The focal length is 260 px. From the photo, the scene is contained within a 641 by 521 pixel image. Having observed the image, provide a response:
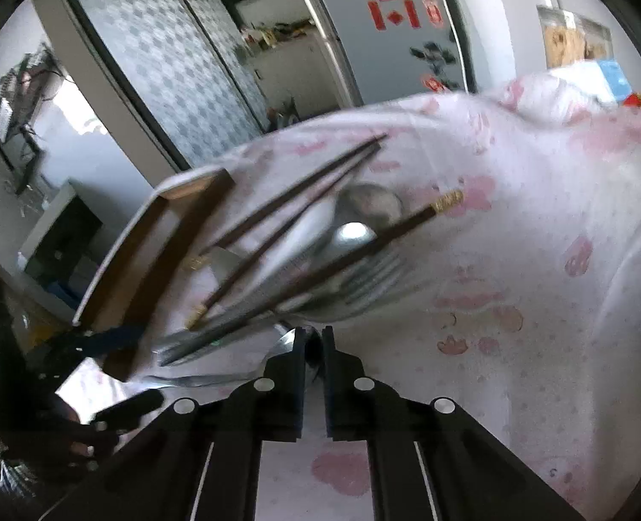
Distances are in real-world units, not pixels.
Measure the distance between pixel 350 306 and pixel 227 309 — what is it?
0.089 meters

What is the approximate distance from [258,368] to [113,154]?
86.1 cm

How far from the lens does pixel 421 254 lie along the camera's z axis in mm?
155

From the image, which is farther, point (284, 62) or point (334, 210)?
point (284, 62)

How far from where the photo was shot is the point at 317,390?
4.97 inches

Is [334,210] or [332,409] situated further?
[334,210]

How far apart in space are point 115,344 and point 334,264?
0.613 ft

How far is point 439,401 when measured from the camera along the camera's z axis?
68mm

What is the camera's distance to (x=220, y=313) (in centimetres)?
17.5

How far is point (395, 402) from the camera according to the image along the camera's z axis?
0.070 m

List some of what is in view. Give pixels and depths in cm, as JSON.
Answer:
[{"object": "chopsticks", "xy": [286, 195], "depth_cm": 25.2}, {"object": "long steel spoon", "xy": [314, 344], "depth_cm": 11.7}]

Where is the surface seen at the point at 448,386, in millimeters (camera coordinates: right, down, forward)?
(61, 59, 103)

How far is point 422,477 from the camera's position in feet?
0.136

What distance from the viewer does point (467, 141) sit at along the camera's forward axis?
20.6cm

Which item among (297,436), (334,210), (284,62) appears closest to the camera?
(297,436)

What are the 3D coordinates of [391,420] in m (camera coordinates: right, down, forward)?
(0.021, 0.045, 0.062)

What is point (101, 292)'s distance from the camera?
0.937 ft

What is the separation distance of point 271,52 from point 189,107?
3.478 ft
